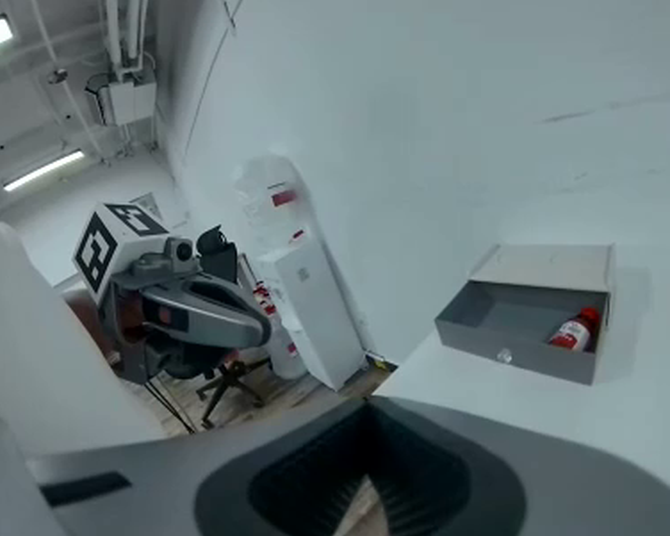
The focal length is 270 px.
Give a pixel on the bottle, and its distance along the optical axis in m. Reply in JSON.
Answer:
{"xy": [572, 332], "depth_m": 0.254}

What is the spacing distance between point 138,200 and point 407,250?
14.899ft

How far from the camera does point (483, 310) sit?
1.432 feet

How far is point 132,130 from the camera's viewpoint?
3207mm

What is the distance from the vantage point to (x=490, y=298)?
1.460ft

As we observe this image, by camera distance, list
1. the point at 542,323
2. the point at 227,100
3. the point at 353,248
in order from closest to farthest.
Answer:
the point at 542,323 → the point at 353,248 → the point at 227,100

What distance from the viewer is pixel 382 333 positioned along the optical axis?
1.266m

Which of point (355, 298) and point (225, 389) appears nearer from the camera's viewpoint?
point (355, 298)

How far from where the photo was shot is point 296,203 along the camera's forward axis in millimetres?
1269

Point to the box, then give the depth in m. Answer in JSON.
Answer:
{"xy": [517, 346], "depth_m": 0.289}

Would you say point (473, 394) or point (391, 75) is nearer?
point (473, 394)

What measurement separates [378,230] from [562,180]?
0.624 meters

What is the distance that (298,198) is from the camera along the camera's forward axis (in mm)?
1271

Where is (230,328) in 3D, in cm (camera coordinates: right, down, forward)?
(-7.8, 4.5, 19.5)

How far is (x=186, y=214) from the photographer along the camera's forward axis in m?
4.170

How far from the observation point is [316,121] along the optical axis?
3.195 ft

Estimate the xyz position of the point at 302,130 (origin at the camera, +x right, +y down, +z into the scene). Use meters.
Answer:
(-0.147, -0.573, 1.063)

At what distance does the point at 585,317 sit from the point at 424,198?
0.567m

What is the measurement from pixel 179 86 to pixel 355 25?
2.366 m
